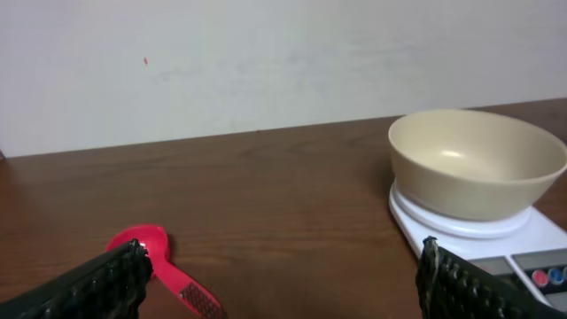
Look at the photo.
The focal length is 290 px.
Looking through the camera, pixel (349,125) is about 23.9 in away.
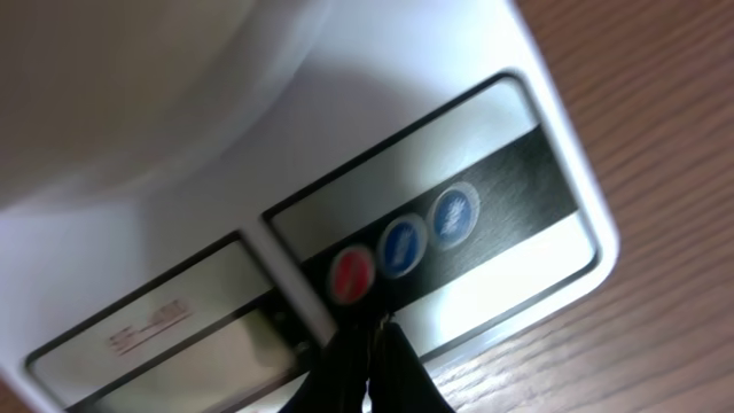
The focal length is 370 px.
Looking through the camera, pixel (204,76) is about 3.7 in away.
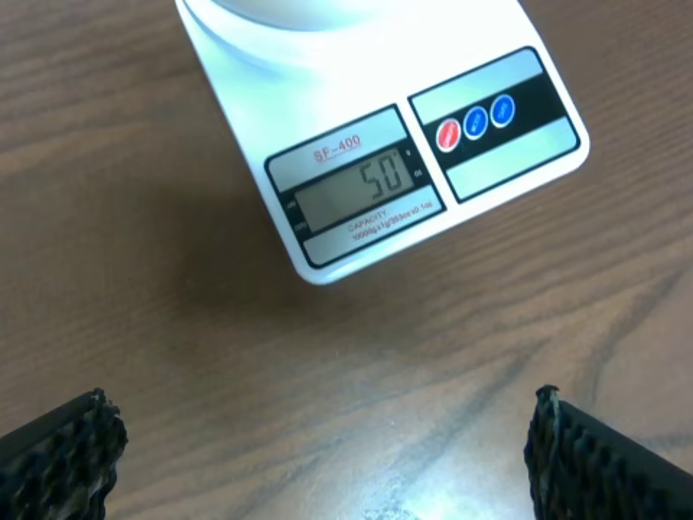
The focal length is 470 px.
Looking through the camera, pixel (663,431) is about 8.4 in away.
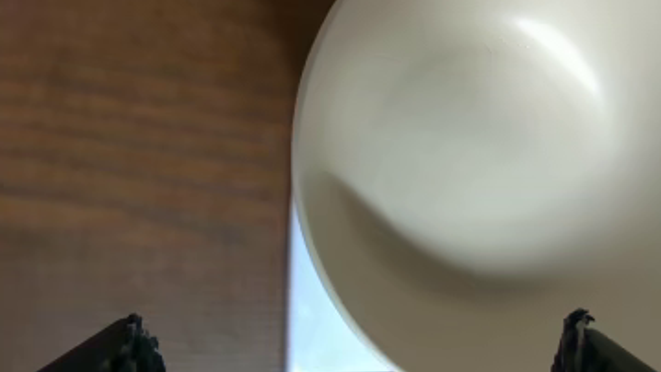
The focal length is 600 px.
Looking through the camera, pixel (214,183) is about 10.6 in away.
